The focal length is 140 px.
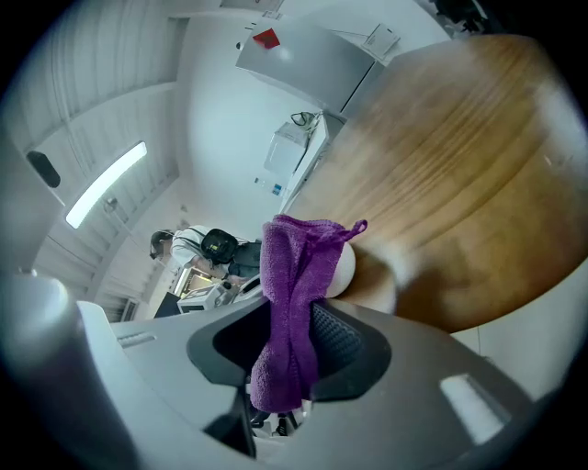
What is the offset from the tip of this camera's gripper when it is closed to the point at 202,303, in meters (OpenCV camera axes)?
(-0.125, 0.054, 0.063)

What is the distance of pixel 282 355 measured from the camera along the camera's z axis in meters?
0.08

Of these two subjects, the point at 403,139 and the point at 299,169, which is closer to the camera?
the point at 403,139

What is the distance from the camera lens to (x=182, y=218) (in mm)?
3345

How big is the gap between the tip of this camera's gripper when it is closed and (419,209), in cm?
15.3

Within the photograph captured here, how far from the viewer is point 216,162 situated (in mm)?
2013

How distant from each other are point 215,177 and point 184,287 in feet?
11.39

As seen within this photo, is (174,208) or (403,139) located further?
(174,208)

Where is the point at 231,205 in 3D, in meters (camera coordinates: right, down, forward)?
(-1.273, -0.548, 2.764)

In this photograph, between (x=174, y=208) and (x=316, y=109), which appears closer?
(x=316, y=109)

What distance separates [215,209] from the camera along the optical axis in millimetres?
2970

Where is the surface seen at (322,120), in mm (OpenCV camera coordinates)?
(217, -785, 820)

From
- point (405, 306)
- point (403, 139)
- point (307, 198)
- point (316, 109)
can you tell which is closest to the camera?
point (405, 306)

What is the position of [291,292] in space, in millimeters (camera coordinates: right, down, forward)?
(0, 45, 96)

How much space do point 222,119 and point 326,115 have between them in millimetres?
1421

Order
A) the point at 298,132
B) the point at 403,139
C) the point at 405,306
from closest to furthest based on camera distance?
the point at 405,306 → the point at 403,139 → the point at 298,132

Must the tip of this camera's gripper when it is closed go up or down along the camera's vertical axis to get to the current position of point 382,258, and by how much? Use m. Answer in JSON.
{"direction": "up", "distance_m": 0.023}

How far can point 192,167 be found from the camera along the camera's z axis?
83.98 inches

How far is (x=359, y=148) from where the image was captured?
264 mm

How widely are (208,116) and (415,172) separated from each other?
241.1cm

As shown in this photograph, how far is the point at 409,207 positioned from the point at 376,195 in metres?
0.06

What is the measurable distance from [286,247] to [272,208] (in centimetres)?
262.2

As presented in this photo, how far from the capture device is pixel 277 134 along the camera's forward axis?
84.3 cm

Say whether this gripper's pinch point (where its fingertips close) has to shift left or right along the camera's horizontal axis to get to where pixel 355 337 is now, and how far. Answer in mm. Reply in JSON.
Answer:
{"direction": "right", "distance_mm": 37}

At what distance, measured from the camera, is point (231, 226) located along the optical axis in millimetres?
3374

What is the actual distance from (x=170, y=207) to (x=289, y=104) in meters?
3.24

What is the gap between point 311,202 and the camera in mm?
443
